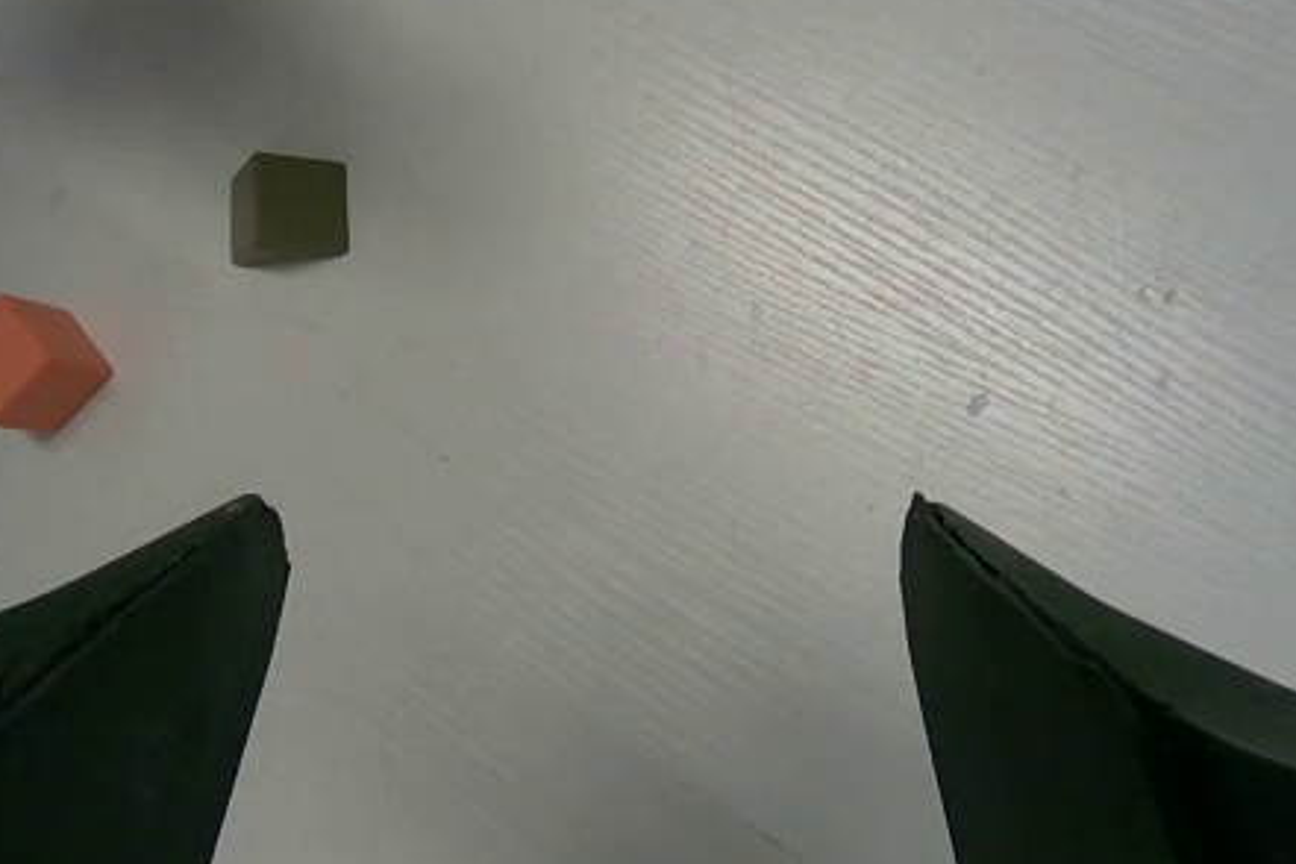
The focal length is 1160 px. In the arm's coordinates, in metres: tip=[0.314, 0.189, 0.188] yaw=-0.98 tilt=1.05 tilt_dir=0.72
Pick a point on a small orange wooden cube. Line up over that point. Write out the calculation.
Small orange wooden cube: at (27, 365)
Going straight down, the gripper lands at: (754, 551)
Error right in the picture ≈ -0.212 m
Error up in the picture ≈ 0.053 m
Picture right, in the arm's axes = (cos(yaw), sin(yaw)) = (cos(-0.98), sin(-0.98)) = (0.557, -0.830)
Picture up, in the arm's axes = (-sin(yaw), cos(yaw)) = (0.830, 0.557)
Move = error right × picture right + error up × picture up = -0.212 × (0.557, -0.830) + 0.053 × (0.830, 0.557) = (-0.074, 0.205) m
Target = tip + move = (0.314, 0.189) + (-0.074, 0.205) = (0.240, 0.394) m
Distance to move = √((-0.074)² + 0.205²) = 0.218 m
Lined up before moving (within 0.02 m)? 0.218 ≥ 0.02, so no
